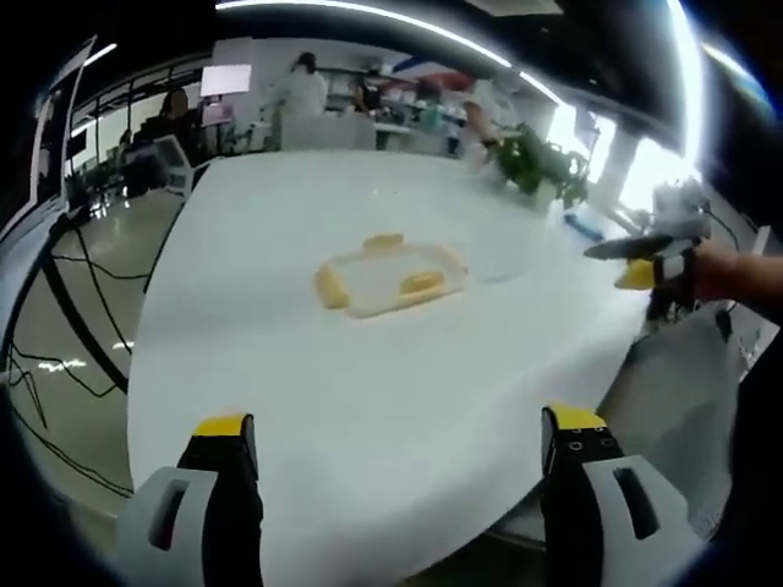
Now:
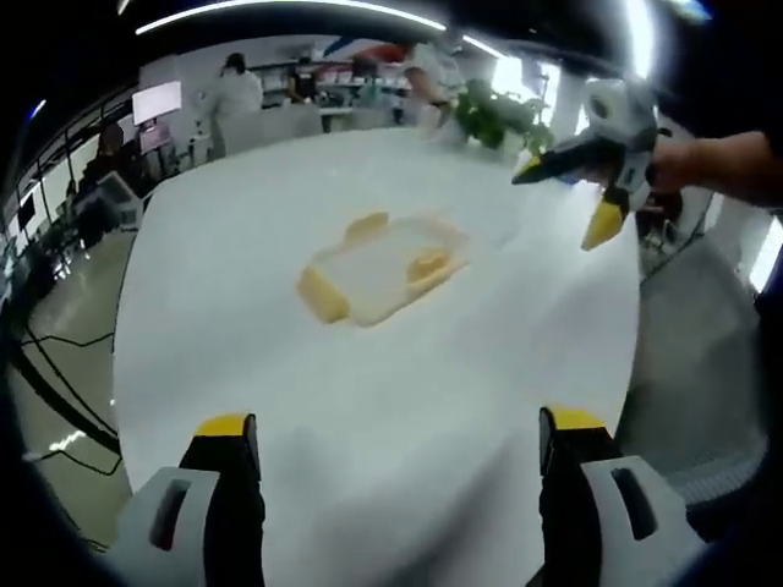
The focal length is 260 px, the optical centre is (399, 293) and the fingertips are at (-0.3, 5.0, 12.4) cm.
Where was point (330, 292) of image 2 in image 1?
[337, 288]
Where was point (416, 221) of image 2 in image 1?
[428, 247]
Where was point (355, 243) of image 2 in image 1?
[369, 255]
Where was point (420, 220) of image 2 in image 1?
[431, 247]
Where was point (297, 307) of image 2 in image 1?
[307, 292]
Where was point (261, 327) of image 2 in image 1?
[274, 300]
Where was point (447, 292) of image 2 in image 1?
[435, 309]
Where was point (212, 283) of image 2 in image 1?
[243, 259]
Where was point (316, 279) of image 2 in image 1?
[328, 276]
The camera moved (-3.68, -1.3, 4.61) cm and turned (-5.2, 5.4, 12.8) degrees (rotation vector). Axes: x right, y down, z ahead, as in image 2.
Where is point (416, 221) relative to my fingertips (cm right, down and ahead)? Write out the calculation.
In image 1: (428, 247)
Lens distortion: small
With the camera's turn undone = (428, 247) rotated by (5.2, -5.4, -12.8) degrees = (390, 220)
Parallax in x = 390 - 416 = -26 px
Pixels from centre = 390 - 399 = -9 px
Depth = (focal length · move right - pixels from centre · move ahead) / parallax = (260 · (-3.68) - (-9) · 4.61) / (-26) = (-956.8 - (-41.49)) / (-26) = -915.31 / (-26) = 35.2 cm
Right of the camera ≈ 2.4 cm
Down from the camera ≈ -10.0 cm
From the fingertips = (right, down, depth) - fingertips = (2.4, -10.0, 35.2) - (-0.3, 5.0, 12.4) = (2.7, -15.0, 22.8) cm
Between the fingers? no
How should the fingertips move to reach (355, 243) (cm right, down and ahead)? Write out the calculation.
In image 1: (369, 255)
Lens distortion: small
With the camera's turn undone = (369, 255) rotated by (5.2, -5.4, -12.8) degrees = (333, 241)
Parallax in x = 333 - 355 = -22 px
Pixels from centre = 333 - 399 = -66 px
Depth = (focal length · move right - pixels from centre · move ahead) / parallax = (260 · (-3.68) - (-66) · 4.61) / (-22) = (-956.8 - (-304.26)) / (-22) = -652.54 / (-22) = 29.7 cm
Right of the camera = (x - centre x) · depth / focal length = (355 - 399) · 29.7 / 260 = -5.0 cm
Down from the camera = (y - centre y) · depth / focal length = (243 - 293) · 29.7 / 260 = -5.7 cm
From the fingertips = (right, down, depth) - fingertips = (-5.0, -5.7, 29.7) - (-0.3, 5.0, 12.4) = (-4.7, -10.7, 17.3) cm
Between the fingers? no
